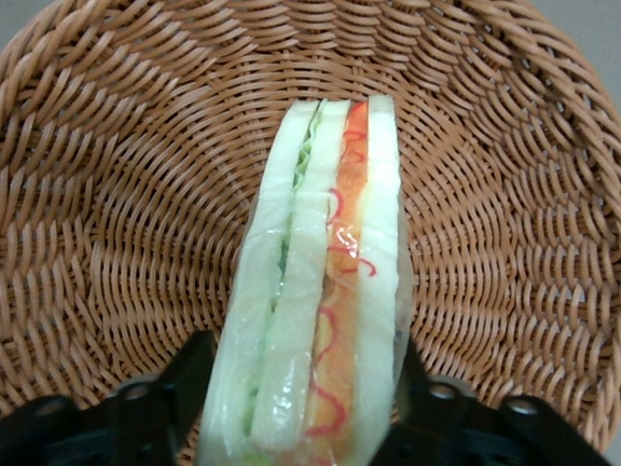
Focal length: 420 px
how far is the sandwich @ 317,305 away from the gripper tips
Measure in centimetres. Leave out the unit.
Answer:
4.9
